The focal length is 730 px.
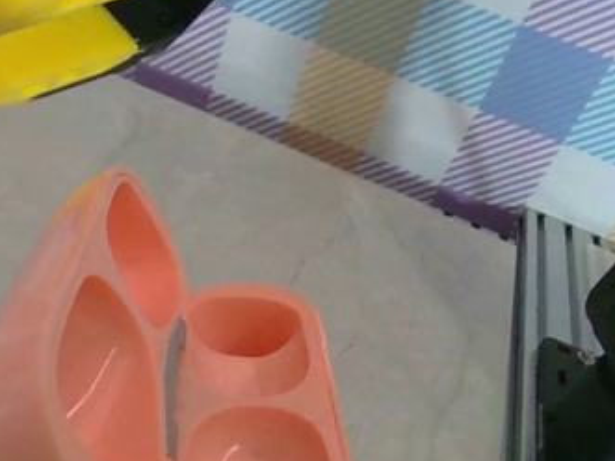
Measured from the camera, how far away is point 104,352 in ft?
0.237

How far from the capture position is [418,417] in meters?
0.481

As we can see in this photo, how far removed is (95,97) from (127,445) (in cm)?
65.2

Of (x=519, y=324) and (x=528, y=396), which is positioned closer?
(x=528, y=396)

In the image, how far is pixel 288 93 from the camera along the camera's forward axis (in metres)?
0.775

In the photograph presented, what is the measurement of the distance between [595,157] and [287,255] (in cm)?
34.4

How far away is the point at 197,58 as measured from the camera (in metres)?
0.781

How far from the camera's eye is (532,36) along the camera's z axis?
69.2 cm

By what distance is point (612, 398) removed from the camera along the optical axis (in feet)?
1.495

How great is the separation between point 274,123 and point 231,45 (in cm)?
9.3

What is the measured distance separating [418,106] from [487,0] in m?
0.117

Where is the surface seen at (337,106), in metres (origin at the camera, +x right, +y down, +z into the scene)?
(0.029, -0.127, 0.769)

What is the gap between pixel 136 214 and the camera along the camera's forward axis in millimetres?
96

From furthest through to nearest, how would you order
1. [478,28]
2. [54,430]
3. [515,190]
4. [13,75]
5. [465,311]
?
1. [515,190]
2. [478,28]
3. [465,311]
4. [13,75]
5. [54,430]

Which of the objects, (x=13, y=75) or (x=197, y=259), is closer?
(x=13, y=75)

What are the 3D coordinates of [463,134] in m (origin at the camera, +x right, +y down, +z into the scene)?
(0.155, -0.095, 0.752)

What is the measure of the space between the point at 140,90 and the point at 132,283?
2.137 feet

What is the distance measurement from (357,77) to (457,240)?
7.81 inches

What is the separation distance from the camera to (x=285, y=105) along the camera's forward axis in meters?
0.783

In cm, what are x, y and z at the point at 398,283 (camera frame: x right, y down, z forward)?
(7.2, 4.3, 59.5)

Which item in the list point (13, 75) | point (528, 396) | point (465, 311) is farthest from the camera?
point (465, 311)

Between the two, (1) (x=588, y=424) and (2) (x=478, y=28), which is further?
(2) (x=478, y=28)

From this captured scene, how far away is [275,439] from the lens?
0.261 feet
